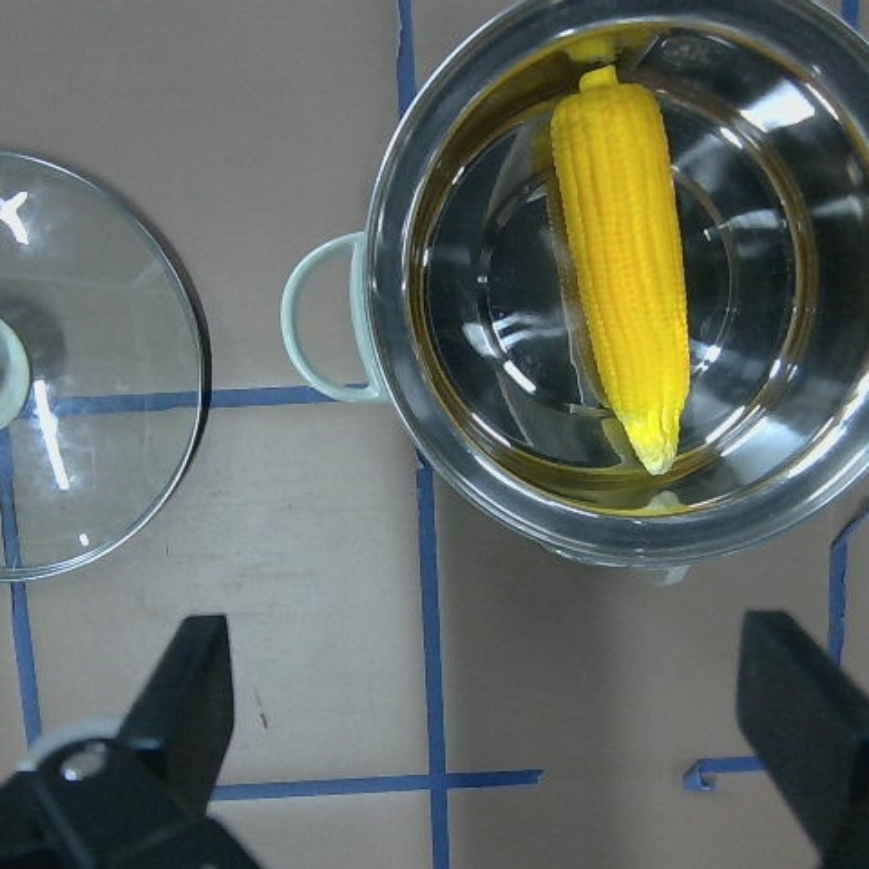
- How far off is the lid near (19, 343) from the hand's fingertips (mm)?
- 365 mm.
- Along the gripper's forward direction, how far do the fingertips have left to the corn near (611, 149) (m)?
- 0.241 m.
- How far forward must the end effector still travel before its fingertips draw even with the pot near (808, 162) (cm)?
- 24.9 cm.
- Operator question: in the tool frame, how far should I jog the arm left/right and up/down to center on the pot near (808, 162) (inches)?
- Right by 6.1 in and up by 4.4 in.
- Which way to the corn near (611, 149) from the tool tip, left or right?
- Right.
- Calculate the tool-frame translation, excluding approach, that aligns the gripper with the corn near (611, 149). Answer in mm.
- Right by 66 mm and up by 116 mm.
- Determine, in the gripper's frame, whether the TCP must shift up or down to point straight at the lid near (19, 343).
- Up.
